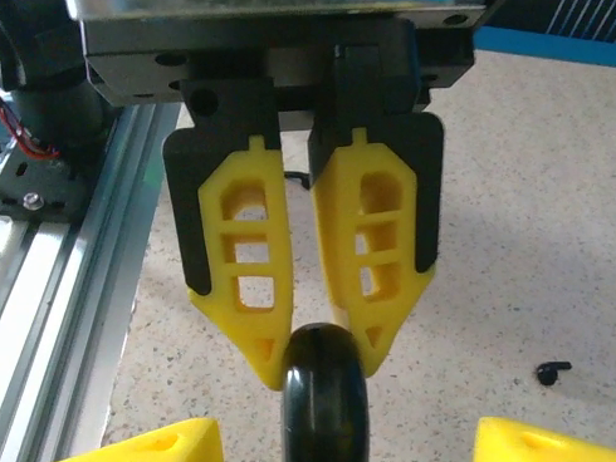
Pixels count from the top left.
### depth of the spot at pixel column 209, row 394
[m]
0.320m

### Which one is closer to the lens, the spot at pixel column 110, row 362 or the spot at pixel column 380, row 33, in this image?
The spot at pixel column 380, row 33

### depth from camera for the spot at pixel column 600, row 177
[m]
0.504m

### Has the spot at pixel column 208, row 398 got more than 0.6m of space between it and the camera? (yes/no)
No

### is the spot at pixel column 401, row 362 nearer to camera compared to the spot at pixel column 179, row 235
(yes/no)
No

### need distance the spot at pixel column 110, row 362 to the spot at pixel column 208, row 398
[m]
0.072m

